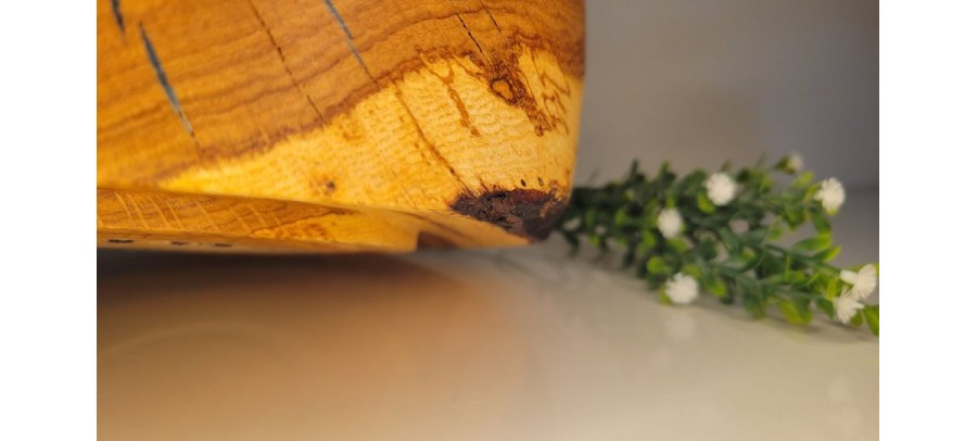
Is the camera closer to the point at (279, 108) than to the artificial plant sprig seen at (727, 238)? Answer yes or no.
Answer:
yes
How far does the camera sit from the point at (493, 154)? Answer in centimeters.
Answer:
40.0 cm
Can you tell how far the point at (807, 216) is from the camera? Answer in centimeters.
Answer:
53.2 cm
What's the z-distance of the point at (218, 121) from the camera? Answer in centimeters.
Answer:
34.4 cm
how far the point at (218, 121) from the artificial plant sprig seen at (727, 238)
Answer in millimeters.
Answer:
254 mm
